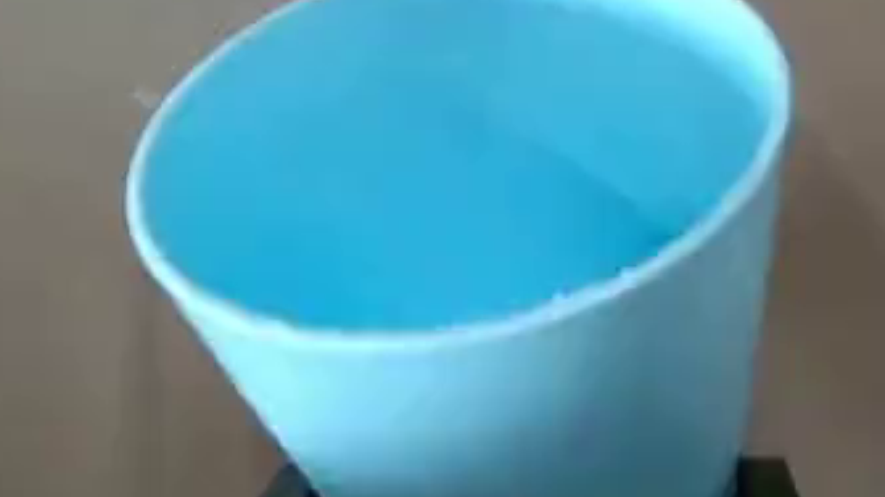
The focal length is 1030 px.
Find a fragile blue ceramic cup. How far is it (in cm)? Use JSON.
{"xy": [476, 289], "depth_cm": 17.3}
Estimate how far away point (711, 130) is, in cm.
14.2
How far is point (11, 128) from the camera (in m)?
0.28
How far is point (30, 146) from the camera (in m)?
0.27
